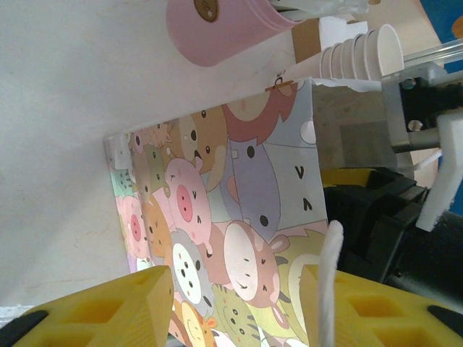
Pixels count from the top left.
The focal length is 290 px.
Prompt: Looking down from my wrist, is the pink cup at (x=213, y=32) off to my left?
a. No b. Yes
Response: b.

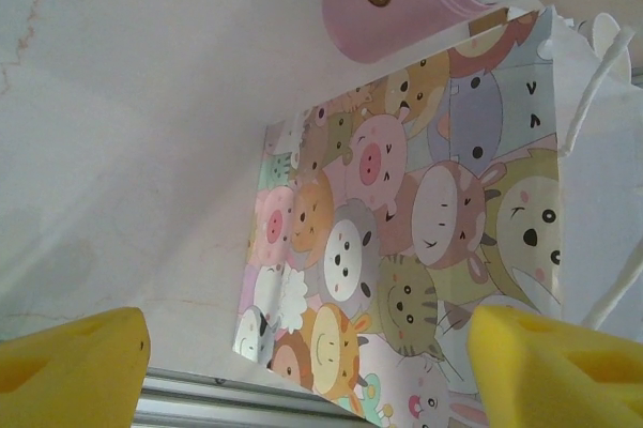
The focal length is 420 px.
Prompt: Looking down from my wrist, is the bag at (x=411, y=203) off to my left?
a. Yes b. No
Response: b.

